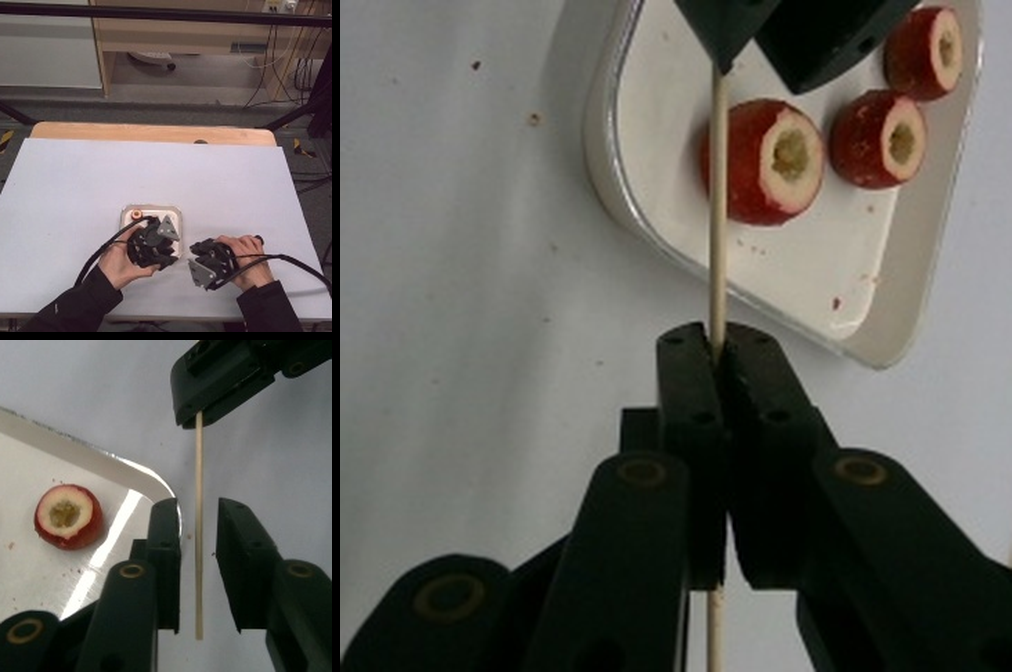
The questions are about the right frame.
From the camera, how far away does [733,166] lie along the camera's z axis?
14.5 cm

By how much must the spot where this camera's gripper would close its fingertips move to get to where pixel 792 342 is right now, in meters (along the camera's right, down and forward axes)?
(0.032, -0.006, 0.085)

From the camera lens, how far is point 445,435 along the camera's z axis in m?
0.118

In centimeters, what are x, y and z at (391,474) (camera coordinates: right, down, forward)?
(-5.3, 2.6, 11.2)

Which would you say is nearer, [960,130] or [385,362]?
[385,362]

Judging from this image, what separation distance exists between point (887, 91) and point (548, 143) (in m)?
0.114

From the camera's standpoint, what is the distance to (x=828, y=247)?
0.659ft

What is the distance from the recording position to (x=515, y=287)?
4.95 inches

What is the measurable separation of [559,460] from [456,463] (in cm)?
2.5

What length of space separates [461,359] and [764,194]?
0.258 ft

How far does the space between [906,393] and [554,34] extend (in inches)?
7.95

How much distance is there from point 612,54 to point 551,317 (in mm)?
55

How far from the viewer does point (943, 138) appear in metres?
0.229

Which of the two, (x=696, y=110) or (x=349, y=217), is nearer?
(x=349, y=217)

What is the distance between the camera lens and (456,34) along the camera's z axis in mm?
112

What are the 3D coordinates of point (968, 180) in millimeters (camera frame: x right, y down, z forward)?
(134, -71, 281)

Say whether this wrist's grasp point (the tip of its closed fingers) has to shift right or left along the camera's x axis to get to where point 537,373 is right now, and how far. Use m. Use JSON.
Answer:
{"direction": "left", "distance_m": 0.036}

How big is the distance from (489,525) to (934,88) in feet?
0.635

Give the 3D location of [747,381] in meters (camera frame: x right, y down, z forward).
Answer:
(0.009, 0.006, 0.080)

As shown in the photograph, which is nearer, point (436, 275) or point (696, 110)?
point (436, 275)

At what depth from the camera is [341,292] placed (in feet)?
0.335

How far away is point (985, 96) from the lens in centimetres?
28.5

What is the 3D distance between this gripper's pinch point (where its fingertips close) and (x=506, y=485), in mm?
51

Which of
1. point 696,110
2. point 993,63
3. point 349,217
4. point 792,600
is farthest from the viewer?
point 993,63

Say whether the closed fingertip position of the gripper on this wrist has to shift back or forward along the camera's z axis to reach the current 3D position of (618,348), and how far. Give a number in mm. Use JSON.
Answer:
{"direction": "forward", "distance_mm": 35}

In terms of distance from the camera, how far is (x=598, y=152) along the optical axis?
12.2 centimetres

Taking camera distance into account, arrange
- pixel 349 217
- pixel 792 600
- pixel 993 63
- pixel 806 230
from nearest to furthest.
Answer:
pixel 349 217, pixel 806 230, pixel 792 600, pixel 993 63
